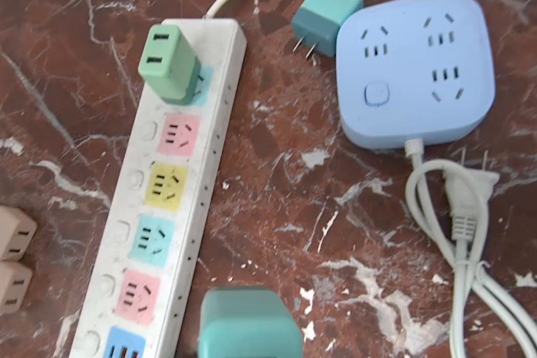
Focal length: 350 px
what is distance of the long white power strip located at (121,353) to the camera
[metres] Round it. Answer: 0.27
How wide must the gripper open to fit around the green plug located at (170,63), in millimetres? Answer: 46
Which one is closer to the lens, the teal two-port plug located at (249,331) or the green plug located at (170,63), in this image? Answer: teal two-port plug
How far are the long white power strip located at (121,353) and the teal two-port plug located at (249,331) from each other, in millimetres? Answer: 222
